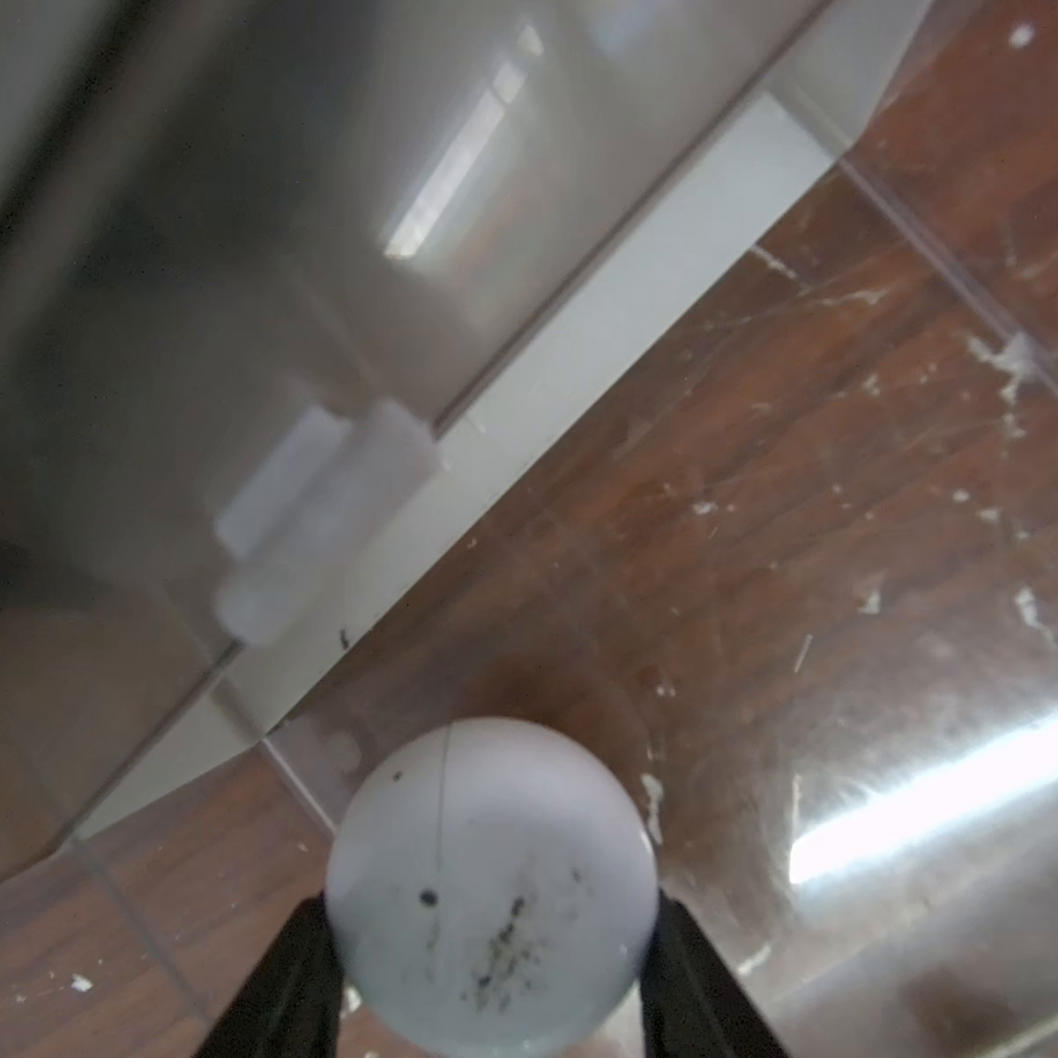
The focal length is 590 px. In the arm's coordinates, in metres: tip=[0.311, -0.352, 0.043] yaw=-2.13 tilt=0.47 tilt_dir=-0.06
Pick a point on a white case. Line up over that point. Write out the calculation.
White case: at (491, 883)
Where the gripper would land: (486, 903)
Error right in the image: about 0.003 m
Error up in the image: about 0.012 m
Image right, in the arm's axes = (cos(yaw), sin(yaw)) = (cos(-2.13), sin(-2.13)) = (-0.531, -0.848)
Image up, in the arm's axes = (-sin(yaw), cos(yaw)) = (0.848, -0.531)
Move = error right * image right + error up * image up = 0.003 * (-0.531, -0.848) + 0.012 * (0.848, -0.531) = (0.009, -0.009) m
New position = tip + move = (0.311, -0.352) + (0.009, -0.009) = (0.320, -0.361) m
Distance to move = sqrt(0.009^2 + (-0.009)^2) = 0.013 m
Lined up before the move (within 0.02 m)? 0.013 < 0.02, so yes
